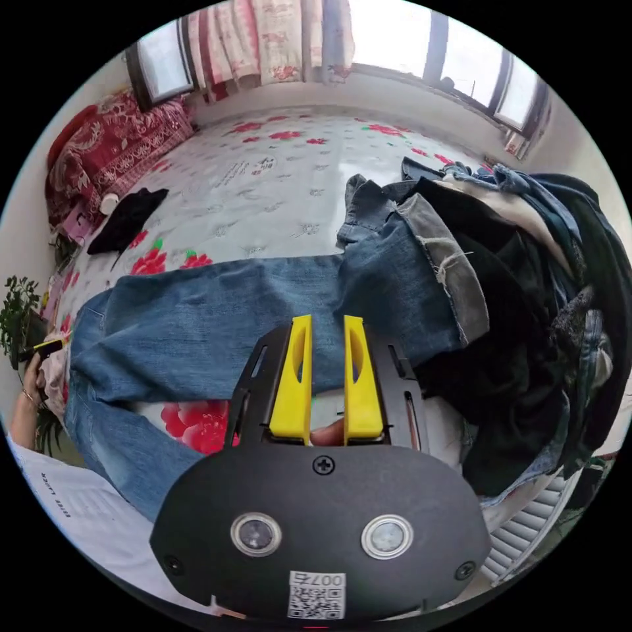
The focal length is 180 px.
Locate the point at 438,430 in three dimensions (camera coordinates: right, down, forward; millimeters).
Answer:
(190, 167, 224)

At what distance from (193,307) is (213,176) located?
1.694 ft

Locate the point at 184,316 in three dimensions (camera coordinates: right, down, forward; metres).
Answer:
(-0.228, -0.012, 0.272)

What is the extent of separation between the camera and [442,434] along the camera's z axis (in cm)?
22.2

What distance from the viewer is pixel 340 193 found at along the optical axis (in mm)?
392

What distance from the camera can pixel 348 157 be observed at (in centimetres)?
47.6

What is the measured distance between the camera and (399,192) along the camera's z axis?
26.1 centimetres

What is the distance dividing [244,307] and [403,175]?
23.76 inches

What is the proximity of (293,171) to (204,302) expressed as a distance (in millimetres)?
453

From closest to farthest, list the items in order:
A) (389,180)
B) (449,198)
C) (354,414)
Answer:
(354,414) → (449,198) → (389,180)

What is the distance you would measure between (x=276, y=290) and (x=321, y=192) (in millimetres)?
304

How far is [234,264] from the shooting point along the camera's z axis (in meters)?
0.307

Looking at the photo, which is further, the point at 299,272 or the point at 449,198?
the point at 299,272

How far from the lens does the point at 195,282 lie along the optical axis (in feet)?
0.979

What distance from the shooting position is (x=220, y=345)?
0.853ft

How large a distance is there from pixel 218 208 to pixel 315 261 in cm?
31.8

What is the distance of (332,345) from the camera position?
258mm

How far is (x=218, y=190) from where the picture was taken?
415 mm

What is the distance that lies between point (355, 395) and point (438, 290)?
17.2 centimetres

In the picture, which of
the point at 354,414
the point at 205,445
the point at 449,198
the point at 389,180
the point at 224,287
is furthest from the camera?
the point at 389,180

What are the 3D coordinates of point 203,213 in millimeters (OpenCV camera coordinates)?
(-293, -284, 379)

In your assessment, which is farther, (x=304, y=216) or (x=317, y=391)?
(x=304, y=216)

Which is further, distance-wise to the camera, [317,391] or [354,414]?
[317,391]
